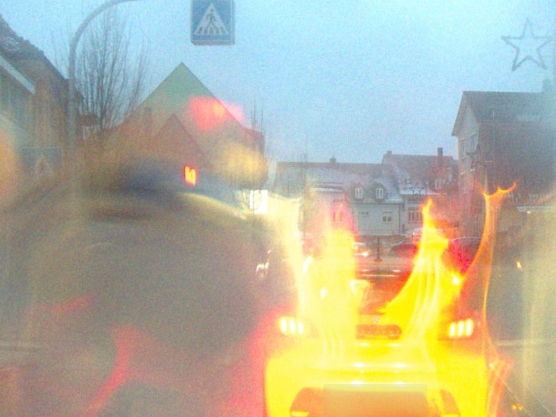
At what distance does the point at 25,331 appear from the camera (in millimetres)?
20070

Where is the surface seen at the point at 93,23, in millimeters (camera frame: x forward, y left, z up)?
(20131, 3289, 3152)

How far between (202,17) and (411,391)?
13.3 metres

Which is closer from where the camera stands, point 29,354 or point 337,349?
point 337,349

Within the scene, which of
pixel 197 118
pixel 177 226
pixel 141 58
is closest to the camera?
pixel 141 58

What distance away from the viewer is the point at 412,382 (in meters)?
7.52

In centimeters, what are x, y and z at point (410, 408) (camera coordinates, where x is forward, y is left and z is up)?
(746, -91, -132)

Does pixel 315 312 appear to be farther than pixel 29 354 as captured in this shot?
No

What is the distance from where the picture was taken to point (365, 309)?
25.4 feet

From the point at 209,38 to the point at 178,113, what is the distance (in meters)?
58.0

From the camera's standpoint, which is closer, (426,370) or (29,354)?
(426,370)

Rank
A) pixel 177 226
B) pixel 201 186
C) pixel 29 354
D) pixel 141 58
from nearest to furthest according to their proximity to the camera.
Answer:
pixel 29 354 → pixel 141 58 → pixel 177 226 → pixel 201 186

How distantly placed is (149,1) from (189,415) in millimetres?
11406

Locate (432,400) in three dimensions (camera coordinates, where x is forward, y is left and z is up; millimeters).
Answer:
(7528, -1076, -1283)

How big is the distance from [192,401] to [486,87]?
5.24 meters

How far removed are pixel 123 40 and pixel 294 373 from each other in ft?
59.0

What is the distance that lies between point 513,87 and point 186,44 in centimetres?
820

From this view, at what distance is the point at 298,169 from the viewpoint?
63.6 metres

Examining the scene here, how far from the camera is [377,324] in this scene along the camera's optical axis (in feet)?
25.0

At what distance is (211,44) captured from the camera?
19801 mm

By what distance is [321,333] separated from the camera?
25.3ft

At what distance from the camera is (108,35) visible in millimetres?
24937

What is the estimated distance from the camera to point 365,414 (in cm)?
750
